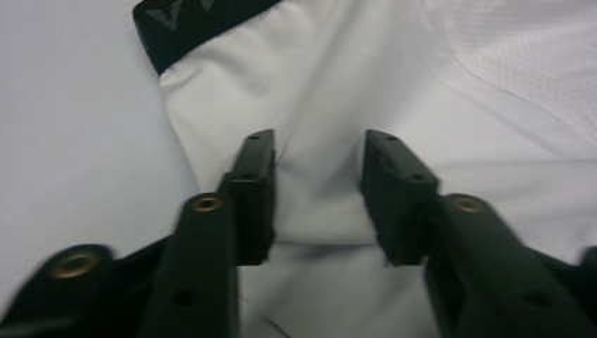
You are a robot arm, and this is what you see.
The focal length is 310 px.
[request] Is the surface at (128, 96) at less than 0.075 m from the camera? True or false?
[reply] False
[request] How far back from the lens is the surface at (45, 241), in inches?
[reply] 4.0 in
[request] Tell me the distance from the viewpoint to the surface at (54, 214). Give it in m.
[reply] 0.105 m
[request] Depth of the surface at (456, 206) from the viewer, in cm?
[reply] 7.3 cm
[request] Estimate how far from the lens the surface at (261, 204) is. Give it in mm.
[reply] 78 mm
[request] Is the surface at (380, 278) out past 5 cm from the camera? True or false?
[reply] True
